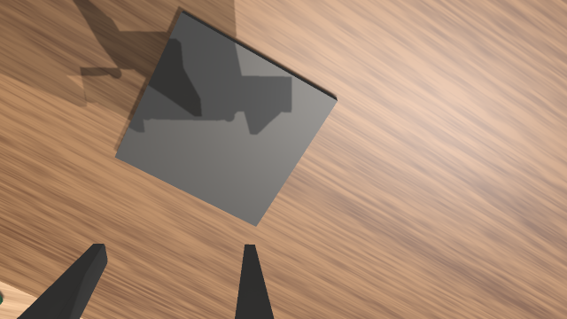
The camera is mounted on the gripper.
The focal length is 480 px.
Give me the in-plane correction for aiming the gripper at the tile seen at x=222, y=120.
Answer: Right by 8 millimeters / up by 18 millimeters.
From what the wrist cam shows, up or down to be dead-on pixel x=7, y=293?
(a) down
(b) up
Answer: (a)
Should the TCP slide left or right to align with pixel x=295, y=202?
(a) left
(b) right
Answer: (b)
How far in front of the tool tip does the tile seen at x=222, y=120 sit along the gripper's axis, ignoring sideways offset?
(a) 73 millimeters
(b) 35 millimeters
(c) 8 millimeters
(d) 17 millimeters
Answer: (a)
Tell me whether pixel x=170, y=187 sits left of the fingers.
(a) Yes
(b) No
Answer: (a)
If you want to line up with pixel x=7, y=293, is it a left or a right move?
(a) right
(b) left
Answer: (b)
